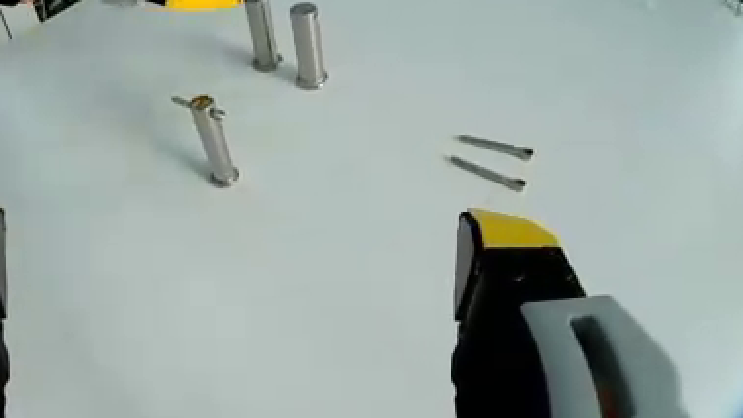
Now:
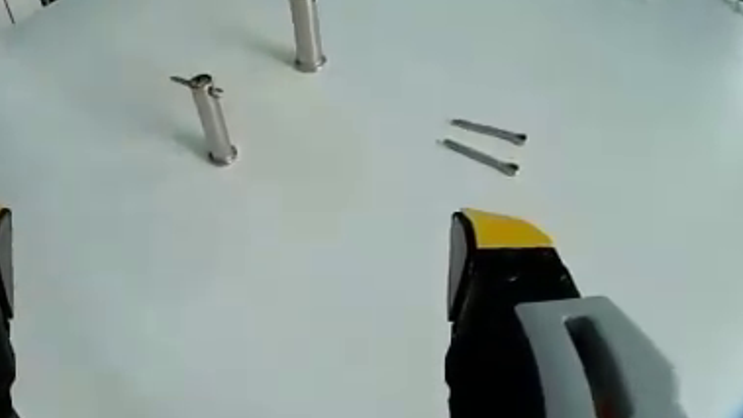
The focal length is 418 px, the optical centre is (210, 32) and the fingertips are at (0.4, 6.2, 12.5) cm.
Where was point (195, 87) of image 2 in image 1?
[195, 108]
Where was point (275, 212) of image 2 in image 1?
[279, 233]
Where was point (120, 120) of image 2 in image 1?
[120, 140]
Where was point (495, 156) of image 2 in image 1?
[501, 172]
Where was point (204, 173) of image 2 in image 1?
[206, 193]
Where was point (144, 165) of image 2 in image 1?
[145, 183]
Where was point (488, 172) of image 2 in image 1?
[495, 187]
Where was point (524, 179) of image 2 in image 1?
[530, 193]
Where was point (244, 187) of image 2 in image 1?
[246, 206]
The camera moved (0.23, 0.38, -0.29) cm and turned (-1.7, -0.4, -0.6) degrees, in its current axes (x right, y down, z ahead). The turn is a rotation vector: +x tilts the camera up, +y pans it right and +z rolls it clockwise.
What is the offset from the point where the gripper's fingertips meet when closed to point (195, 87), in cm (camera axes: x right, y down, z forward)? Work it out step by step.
Match in image 1: (195, 108)
Lens distortion: small
Without the rotation = (195, 108) rotated by (1.7, 0.4, 0.6) degrees = (197, 95)
Parallax in y = 95 - 87 = 8 px, too small to triangulate
Estimated depth: about 23.0 cm
Right of the camera = (x - centre x) * depth / focal length = (195 - 210) * 23.0 / 418 = -0.8 cm
Down from the camera = (y - centre y) * depth / focal length = (87 - 32) * 23.0 / 418 = 3.0 cm
Offset = (right, down, depth) - fingertips = (-0.8, 3.0, 23.0) - (0.4, 6.2, 12.5) = (-1.2, -3.2, 10.5) cm
Would closing now pinch that exact spot? no
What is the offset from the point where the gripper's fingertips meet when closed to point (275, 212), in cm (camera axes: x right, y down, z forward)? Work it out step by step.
Match in image 1: (279, 233)
Lens distortion: too large to triangulate
Estimated depth: about 21.5 cm
Right of the camera: about 3.6 cm
Down from the camera: about 10.0 cm
Offset = (right, down, depth) - fingertips = (3.6, 10.0, 21.5) - (0.4, 6.2, 12.5) = (3.2, 3.8, 9.0) cm
Would closing now pinch that exact spot? no
